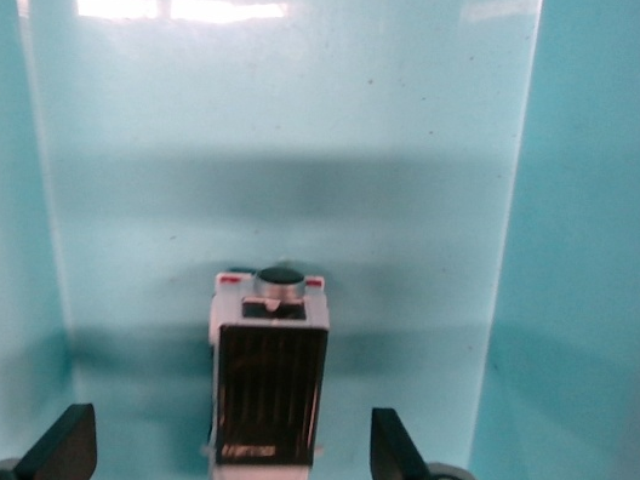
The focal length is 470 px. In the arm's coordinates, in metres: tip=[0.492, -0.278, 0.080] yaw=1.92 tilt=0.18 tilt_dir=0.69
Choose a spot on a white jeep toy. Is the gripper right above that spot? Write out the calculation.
White jeep toy: at (268, 381)
Where the gripper would land: (237, 381)
Gap right in the picture ≈ 0.013 m
Gap up in the picture ≈ 0.000 m
Picture right, in the arm's axes = (cos(yaw), sin(yaw)) = (cos(1.92), sin(1.92)) = (-0.342, 0.940)
Picture up, in the arm's axes = (-sin(yaw), cos(yaw)) = (-0.940, -0.342)
Move = gap right × picture right + gap up × picture up = 0.013 × (-0.342, 0.940) + 0.000 × (-0.940, -0.342) = (-0.004, 0.012) m
Goal = tip + move = (0.492, -0.278) + (-0.004, 0.012) = (0.488, -0.266) m
Length of the move = √((-0.004)² + 0.012²) = 0.013 m
Lined up (within 0.02 m)? 0.013 < 0.02, so yes
